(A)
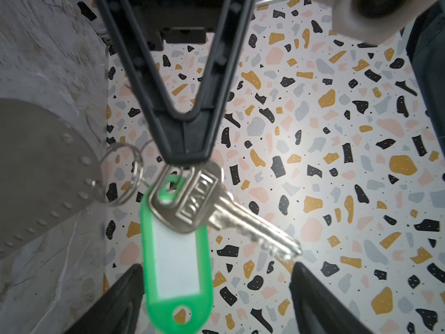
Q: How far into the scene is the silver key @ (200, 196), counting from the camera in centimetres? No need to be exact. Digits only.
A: 6
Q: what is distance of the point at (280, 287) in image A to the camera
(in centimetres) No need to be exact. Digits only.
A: 48
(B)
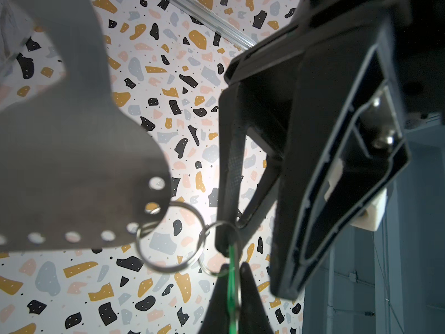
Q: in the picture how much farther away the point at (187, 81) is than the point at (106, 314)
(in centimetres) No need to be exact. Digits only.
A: 16
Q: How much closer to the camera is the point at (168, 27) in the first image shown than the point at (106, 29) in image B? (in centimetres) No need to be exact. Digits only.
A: 44
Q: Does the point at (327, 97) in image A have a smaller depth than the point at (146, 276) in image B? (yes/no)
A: no
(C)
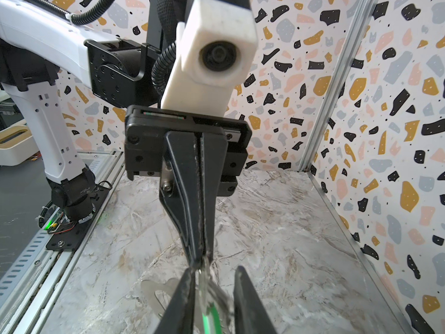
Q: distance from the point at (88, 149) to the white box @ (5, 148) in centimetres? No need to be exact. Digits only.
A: 23
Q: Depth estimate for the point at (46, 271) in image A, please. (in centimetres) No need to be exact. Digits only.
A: 35
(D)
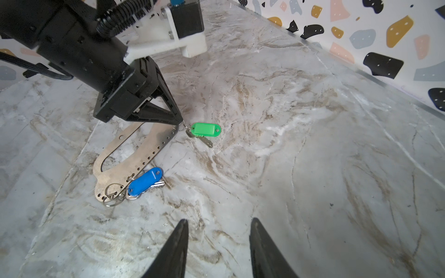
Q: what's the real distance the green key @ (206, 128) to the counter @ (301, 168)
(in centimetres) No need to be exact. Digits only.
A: 15
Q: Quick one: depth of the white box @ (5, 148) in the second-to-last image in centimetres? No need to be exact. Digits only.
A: 61
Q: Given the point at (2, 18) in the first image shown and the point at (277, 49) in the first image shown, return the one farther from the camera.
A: point at (277, 49) in the first image shown
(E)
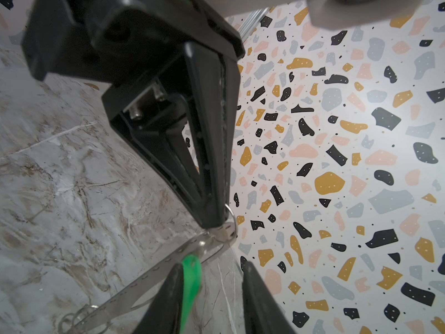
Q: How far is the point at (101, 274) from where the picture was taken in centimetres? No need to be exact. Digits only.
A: 29
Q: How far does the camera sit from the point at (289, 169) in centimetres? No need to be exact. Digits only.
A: 56
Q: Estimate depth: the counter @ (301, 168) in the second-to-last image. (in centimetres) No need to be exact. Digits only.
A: 21
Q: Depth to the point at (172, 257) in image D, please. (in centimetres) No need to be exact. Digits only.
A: 7
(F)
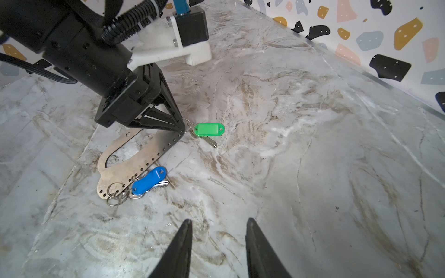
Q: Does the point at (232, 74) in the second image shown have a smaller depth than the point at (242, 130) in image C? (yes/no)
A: yes
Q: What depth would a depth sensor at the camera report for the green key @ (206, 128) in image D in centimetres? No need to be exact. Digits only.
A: 25
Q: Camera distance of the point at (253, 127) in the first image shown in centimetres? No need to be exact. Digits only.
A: 57
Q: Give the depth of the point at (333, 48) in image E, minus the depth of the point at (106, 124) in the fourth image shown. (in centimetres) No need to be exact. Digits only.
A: 27
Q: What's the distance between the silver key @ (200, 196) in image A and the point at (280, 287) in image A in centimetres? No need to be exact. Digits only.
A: 52
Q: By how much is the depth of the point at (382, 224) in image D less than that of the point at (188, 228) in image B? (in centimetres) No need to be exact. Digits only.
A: 36
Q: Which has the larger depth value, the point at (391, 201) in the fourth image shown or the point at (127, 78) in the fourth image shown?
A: point at (391, 201) in the fourth image shown
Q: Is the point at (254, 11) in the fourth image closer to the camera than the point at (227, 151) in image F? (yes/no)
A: no
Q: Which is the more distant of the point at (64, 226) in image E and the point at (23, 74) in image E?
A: point at (23, 74) in image E
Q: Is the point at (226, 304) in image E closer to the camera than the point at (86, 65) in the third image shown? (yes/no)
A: no
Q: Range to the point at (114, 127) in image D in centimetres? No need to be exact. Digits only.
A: 28
